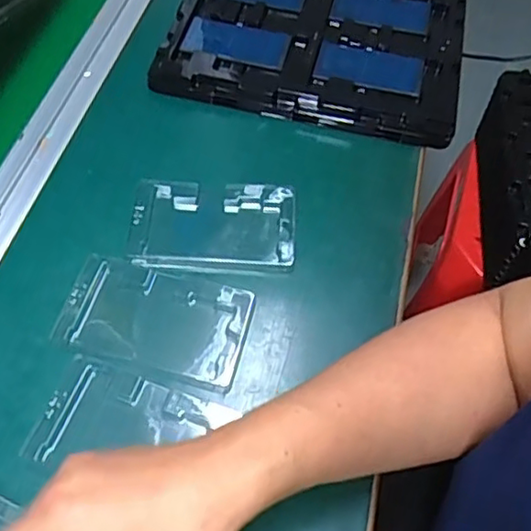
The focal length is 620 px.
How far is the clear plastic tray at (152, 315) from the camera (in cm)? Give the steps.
Endpoints: (67, 296), (243, 346)
True size ~ 12.9 cm
Apparent size = sqrt((243 - 67)**2 + (346 - 296)**2) = 183 px
Distance from the camera = focal length * true size / apparent size = 620 * 12.9 / 183 = 43.7 cm
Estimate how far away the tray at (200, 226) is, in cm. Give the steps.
Endpoints: (130, 224), (295, 229)
True size ~ 13.0 cm
Apparent size = sqrt((295 - 130)**2 + (229 - 224)**2) = 165 px
Distance from the camera = focal length * true size / apparent size = 620 * 13.0 / 165 = 48.8 cm
